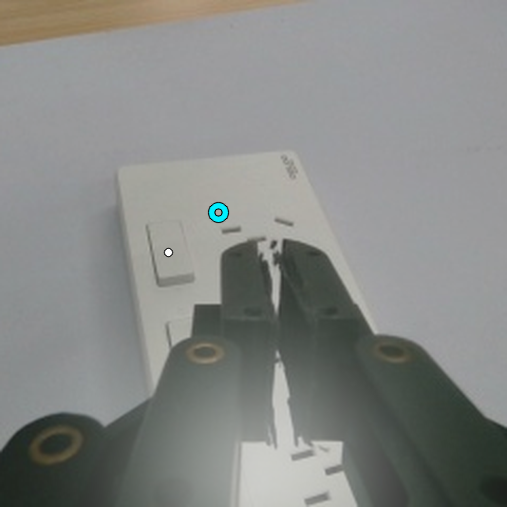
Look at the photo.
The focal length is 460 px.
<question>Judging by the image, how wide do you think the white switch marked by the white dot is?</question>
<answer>About 1.4 centimeters</answer>
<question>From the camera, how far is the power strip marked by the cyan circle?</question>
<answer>About 19.2 centimeters</answer>
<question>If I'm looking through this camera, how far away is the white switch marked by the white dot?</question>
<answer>About 17.6 centimeters</answer>
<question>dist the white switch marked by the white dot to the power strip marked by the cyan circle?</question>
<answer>About 3.0 centimeters</answer>
